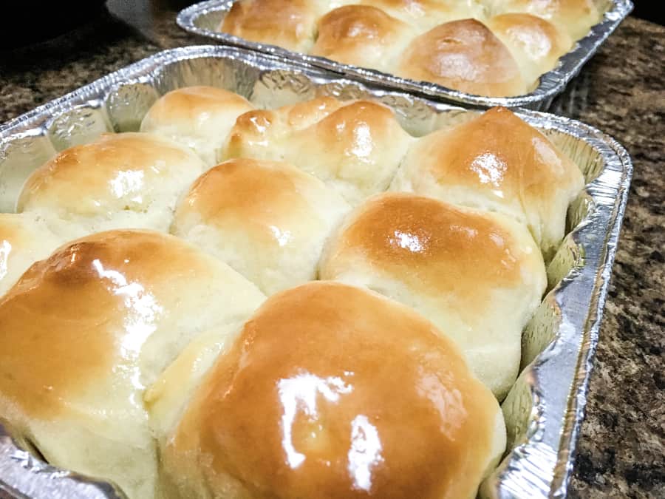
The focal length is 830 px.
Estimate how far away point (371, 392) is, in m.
0.23
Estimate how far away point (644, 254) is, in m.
0.35
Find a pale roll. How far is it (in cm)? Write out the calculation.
Location: (112, 185)
Opposite edges: (19, 202), (205, 167)
Size in the image = sqrt((205 - 19)^2 + (202 - 167)^2) = 189 px
True size ≈ 7.0 cm
Distance = focal length * true size / size in the image = 830 * 7.0 / 189 = 30.7 cm
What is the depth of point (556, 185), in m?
0.31
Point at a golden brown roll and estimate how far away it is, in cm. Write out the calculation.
Location: (447, 273)
Opposite edges: (349, 215), (527, 321)
Size in the image = sqrt((527 - 349)^2 + (321 - 215)^2) = 207 px
True size ≈ 6.7 cm
Distance = focal length * true size / size in the image = 830 * 6.7 / 207 = 26.9 cm
